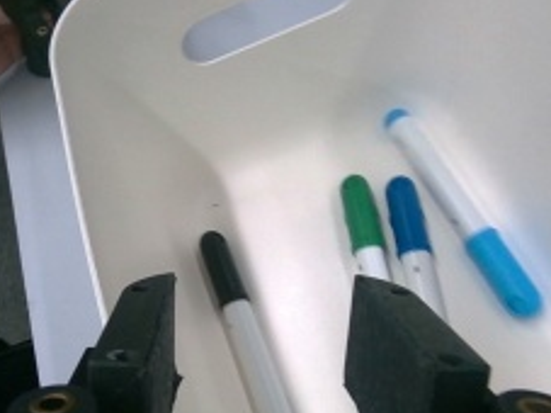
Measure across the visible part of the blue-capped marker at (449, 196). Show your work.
Actual size ~ 13.3 cm
Edges: (390, 111), (532, 314)
Size in pixels = sqrt((532 - 390)**2 + (314 - 111)**2) = 248 px
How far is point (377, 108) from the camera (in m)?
0.301
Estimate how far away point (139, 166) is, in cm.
25.5
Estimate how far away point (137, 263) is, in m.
0.202
